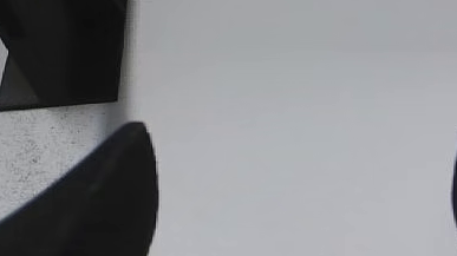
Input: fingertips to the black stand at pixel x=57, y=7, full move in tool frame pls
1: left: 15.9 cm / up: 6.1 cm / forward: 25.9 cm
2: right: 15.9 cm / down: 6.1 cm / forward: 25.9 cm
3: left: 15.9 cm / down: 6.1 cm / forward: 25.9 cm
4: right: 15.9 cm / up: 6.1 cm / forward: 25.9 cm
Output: 3: left: 15.9 cm / down: 6.1 cm / forward: 25.9 cm
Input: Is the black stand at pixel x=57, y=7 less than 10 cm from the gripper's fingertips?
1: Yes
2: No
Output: 2: No
